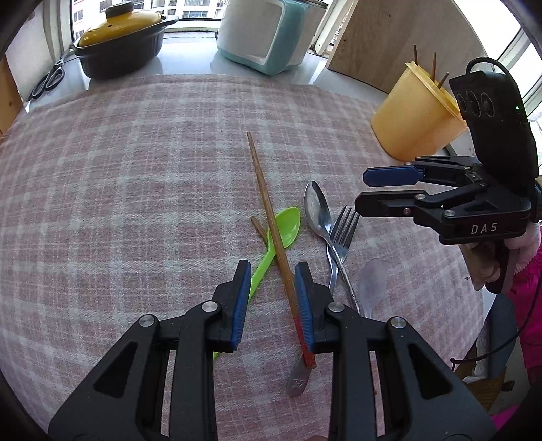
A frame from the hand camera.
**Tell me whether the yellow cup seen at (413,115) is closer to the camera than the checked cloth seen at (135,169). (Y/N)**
N.

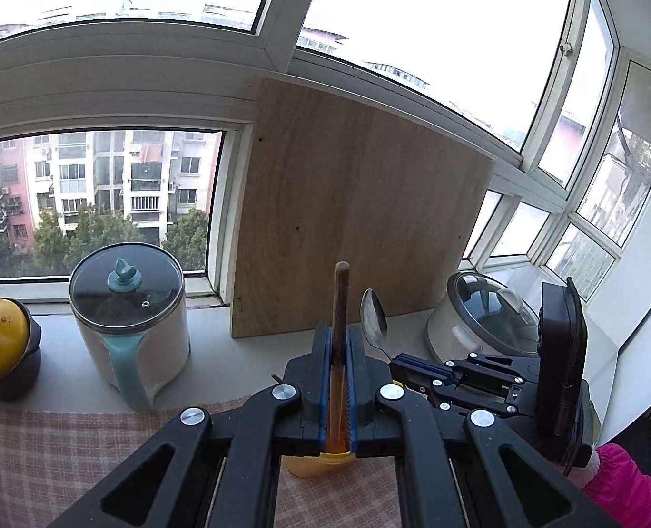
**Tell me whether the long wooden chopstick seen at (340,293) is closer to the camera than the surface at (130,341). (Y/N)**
Y.

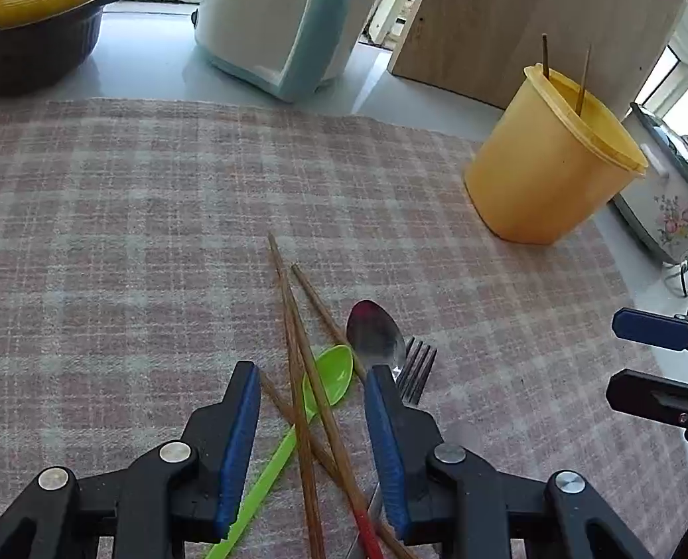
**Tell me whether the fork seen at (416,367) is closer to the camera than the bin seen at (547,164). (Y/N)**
Y.

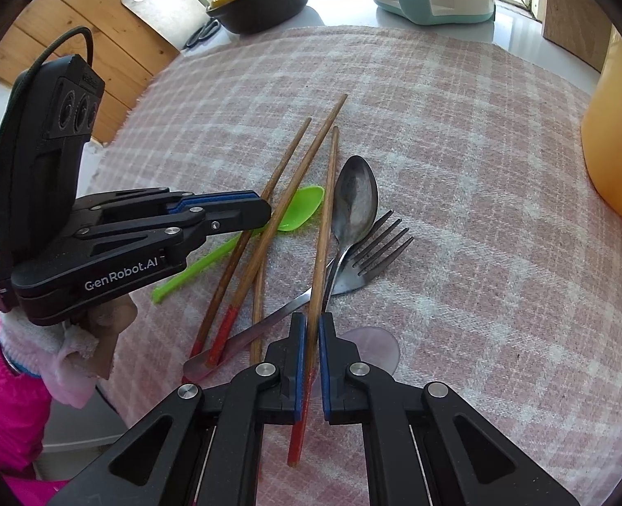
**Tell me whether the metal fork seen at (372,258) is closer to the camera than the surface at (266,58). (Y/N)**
Y.

